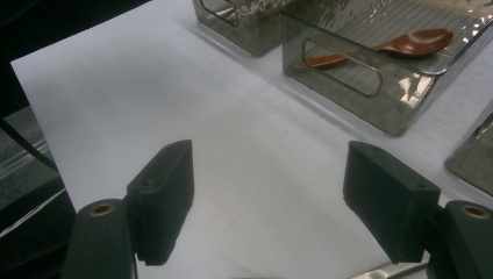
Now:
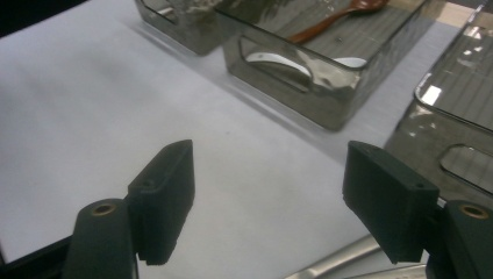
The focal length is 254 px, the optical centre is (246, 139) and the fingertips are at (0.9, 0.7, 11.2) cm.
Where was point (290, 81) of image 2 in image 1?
[353, 85]
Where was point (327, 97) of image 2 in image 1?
[392, 102]
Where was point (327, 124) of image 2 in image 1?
[388, 129]
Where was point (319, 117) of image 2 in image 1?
[379, 122]
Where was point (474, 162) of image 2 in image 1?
out of view
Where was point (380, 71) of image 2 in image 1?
[448, 78]
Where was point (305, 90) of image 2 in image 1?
[369, 94]
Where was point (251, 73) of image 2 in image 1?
[310, 75]
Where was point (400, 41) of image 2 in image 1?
[472, 49]
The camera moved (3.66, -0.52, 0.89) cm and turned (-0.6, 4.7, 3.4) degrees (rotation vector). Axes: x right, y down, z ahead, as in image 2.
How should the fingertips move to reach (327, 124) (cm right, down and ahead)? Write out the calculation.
Match in image 1: (388, 129)
Lens distortion: small
With the camera's turn undone = (388, 129) rotated by (0.6, -4.7, -3.4) degrees = (361, 119)
Parallax in x = 361 - 327 = 34 px
Pixels from centre = 361 - 246 = 115 px
Depth = (focal length · move right - pixels from centre · move ahead) / parallax = (254 · 3.66 - 115 · 0.89) / 34 = (929.64 - 102.35) / 34 = 827.29 / 34 = 24.3 cm
Right of the camera = (x - centre x) · depth / focal length = (327 - 246) · 24.3 / 254 = 7.7 cm
Down from the camera = (y - centre y) · depth / focal length = (124 - 139) · 24.3 / 254 = -1.4 cm
Offset = (right, down, depth) - fingertips = (7.7, -1.4, 24.3) - (0.9, 0.7, 11.2) = (6.8, -2.1, 13.1) cm
If I closed now, would that point be between the fingertips? no
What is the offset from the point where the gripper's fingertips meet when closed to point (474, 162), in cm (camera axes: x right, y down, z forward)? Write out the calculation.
Match in image 1: out of view, so can't triangulate
Depth by eye ≈ 20.7 cm
Right of the camera ≈ 18.9 cm
Down from the camera ≈ 1.9 cm
Offset = (right, down, depth) - fingertips = (18.9, 1.9, 20.7) - (0.9, 0.7, 11.2) = (18.0, 1.2, 9.5) cm
If I closed now, would that point be between the fingertips? no
